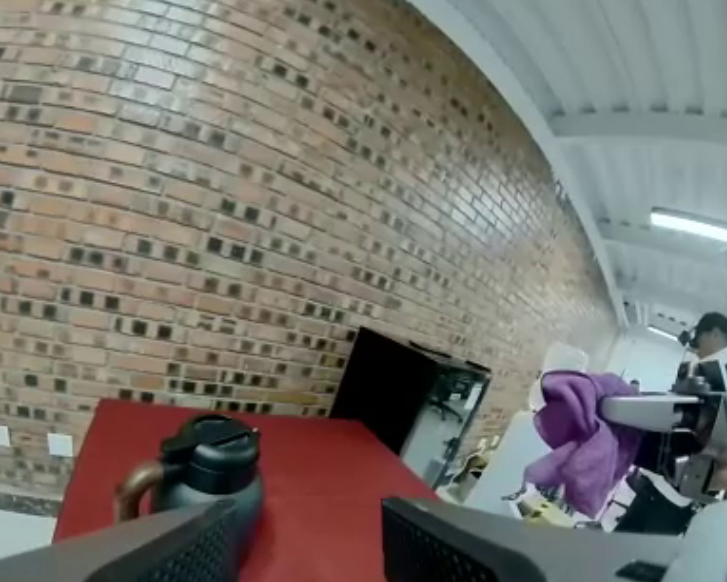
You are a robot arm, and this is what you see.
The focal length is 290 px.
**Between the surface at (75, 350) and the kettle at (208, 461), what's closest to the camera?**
kettle at (208, 461)

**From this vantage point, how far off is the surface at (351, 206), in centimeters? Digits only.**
105.4

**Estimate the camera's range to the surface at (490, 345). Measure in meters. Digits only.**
1.836

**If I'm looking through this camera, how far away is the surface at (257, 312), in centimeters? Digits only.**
91.0

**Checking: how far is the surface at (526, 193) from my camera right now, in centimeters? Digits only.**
175.0

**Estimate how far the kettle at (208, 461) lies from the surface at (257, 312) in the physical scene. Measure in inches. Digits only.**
28.6

